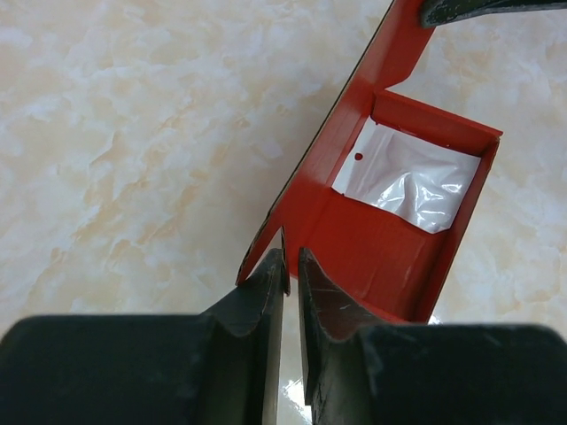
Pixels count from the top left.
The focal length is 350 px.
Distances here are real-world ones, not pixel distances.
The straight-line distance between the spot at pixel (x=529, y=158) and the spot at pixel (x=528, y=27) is 4.7 in.
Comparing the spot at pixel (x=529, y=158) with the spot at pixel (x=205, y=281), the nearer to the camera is the spot at pixel (x=205, y=281).
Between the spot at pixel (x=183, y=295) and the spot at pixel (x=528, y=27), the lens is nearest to the spot at pixel (x=183, y=295).
